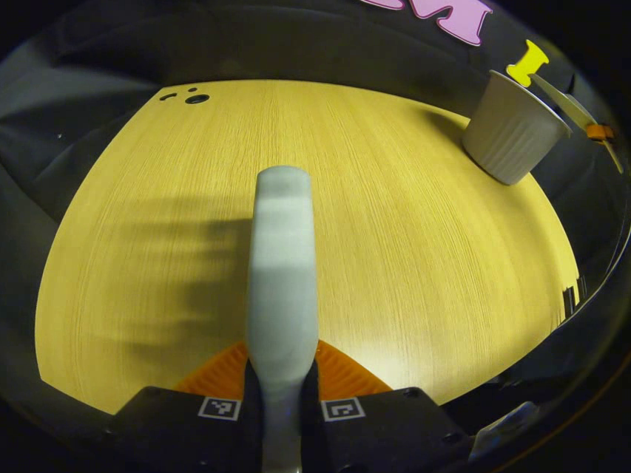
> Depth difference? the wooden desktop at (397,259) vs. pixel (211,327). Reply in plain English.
By about 7.8 centimeters.
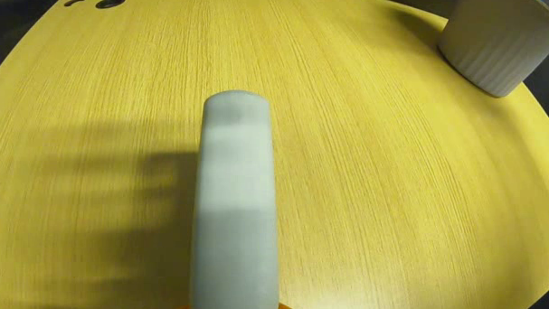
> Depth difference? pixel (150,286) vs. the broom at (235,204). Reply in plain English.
By about 5.4 centimeters.
